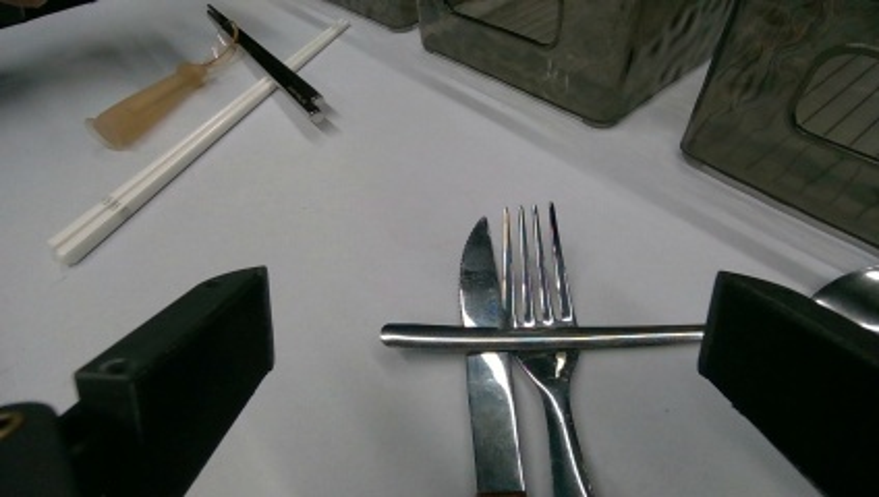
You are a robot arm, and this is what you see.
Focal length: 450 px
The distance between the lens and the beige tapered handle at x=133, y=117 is 267 mm.
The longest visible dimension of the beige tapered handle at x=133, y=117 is 81 mm.
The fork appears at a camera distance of 142 mm.
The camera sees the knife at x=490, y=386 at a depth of 140 mm.
